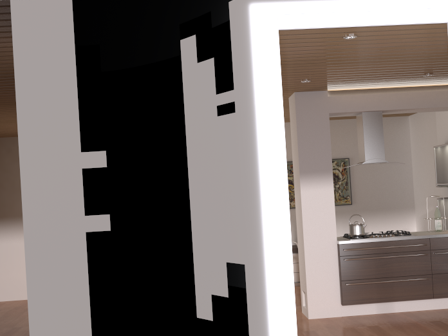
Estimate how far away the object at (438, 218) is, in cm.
719.8
